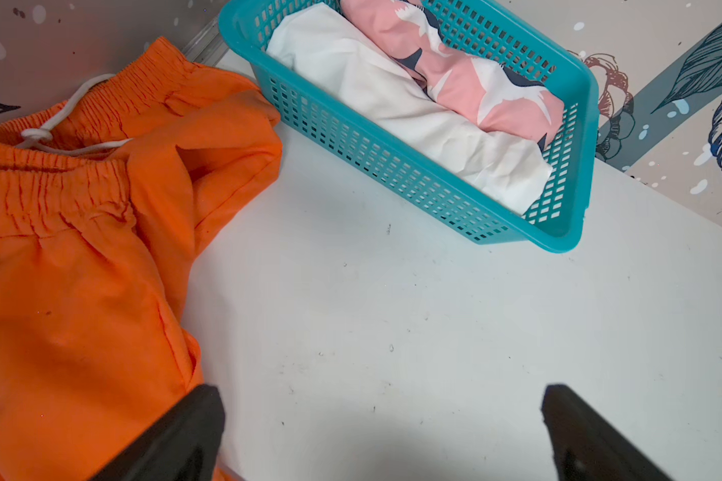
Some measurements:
How far ahead along the tool axis is the orange shorts at pixel (62, 302) from the TCP? About 4.1in.
How much left-right adjustment before the fingers are lined up with the orange shorts at pixel (62, 302)? 8.1in to the left.
